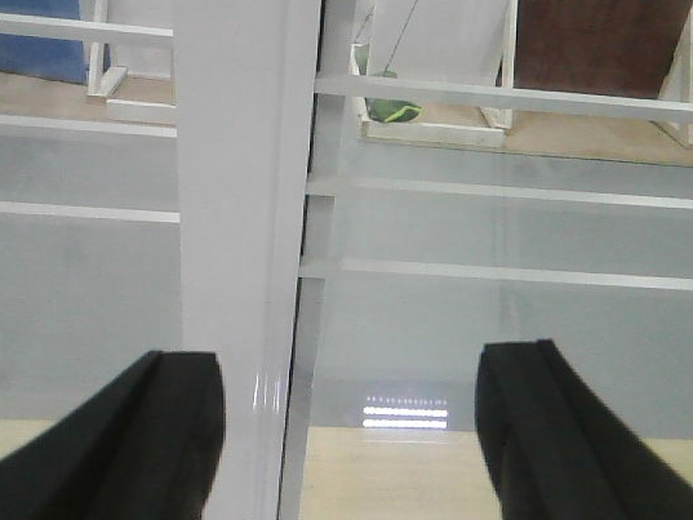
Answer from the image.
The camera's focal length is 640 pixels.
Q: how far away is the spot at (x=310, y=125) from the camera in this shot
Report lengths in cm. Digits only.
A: 37.5
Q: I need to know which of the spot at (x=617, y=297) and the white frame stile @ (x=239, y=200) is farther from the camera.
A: spot at (x=617, y=297)
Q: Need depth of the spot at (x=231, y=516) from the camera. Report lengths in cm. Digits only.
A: 57.8
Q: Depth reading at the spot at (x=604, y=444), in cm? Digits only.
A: 8.7
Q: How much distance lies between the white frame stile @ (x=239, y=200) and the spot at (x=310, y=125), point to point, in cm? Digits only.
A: 6.8
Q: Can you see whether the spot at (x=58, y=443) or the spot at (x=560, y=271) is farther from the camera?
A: spot at (x=560, y=271)
